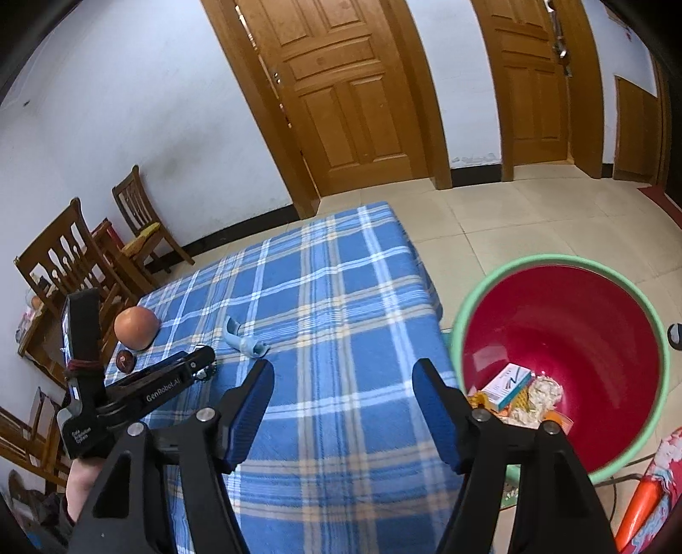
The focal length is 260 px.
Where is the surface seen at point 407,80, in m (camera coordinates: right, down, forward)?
(0.385, -1.261, 1.108)

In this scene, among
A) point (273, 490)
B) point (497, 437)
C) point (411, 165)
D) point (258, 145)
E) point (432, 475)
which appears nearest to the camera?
point (497, 437)

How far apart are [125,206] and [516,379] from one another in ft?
7.889

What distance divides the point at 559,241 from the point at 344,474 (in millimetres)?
1295

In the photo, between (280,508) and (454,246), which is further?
(454,246)

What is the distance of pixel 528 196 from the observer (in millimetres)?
1146

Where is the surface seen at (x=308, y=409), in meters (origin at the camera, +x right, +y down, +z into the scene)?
(-0.026, 0.089, 0.191)

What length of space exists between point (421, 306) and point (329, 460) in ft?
0.480

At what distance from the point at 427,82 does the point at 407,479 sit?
1.519 meters

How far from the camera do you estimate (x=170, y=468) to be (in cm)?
17.7

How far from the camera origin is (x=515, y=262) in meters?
0.237

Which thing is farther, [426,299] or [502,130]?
[502,130]

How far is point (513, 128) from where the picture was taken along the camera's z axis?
1.218 meters

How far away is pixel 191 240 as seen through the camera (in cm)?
178.0

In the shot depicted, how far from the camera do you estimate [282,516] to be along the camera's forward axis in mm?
134

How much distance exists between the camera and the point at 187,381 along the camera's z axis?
6.56 inches

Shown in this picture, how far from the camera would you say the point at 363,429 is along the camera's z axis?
0.549ft
